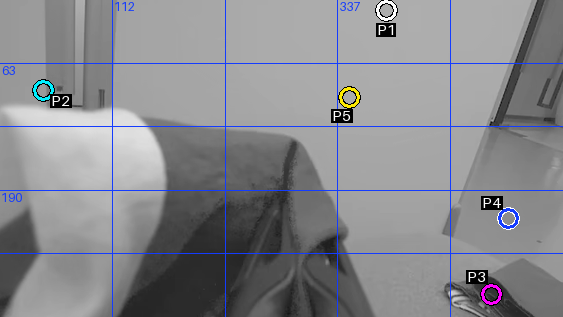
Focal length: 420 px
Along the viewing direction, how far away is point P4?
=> I'd say 1.942 meters.
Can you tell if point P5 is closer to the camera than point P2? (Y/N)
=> N.
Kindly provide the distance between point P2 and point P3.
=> Somewhere around 0.584 meters.
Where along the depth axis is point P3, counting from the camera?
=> Its depth is about 0.437 meters.
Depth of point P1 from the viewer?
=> Estimated at 0.795 meters.
